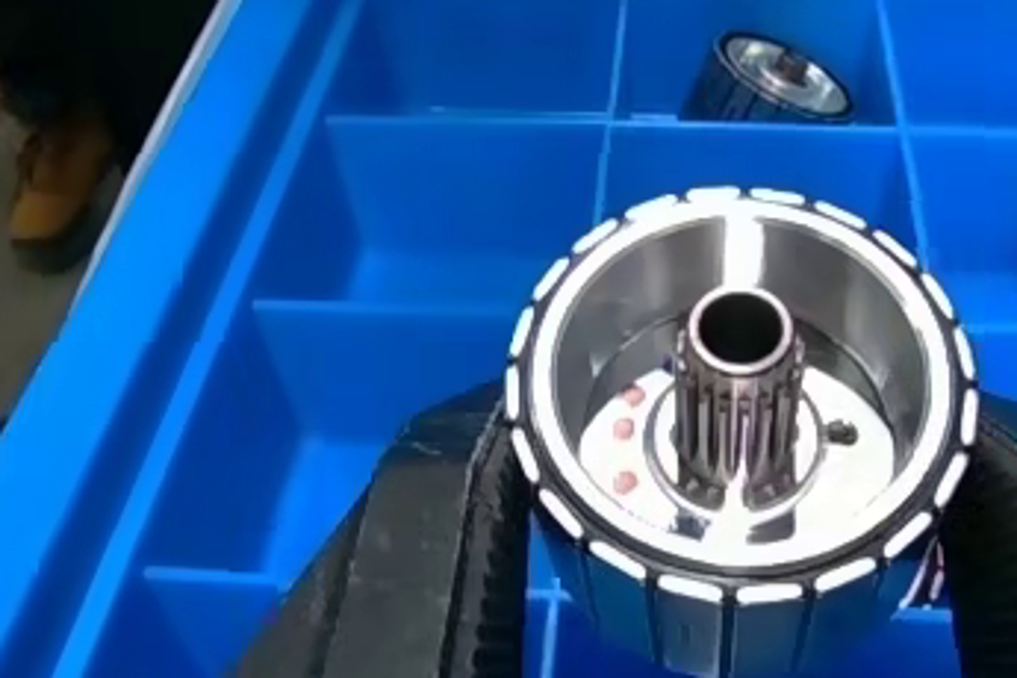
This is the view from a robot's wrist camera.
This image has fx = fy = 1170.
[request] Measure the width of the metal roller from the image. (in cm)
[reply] 3.3 cm
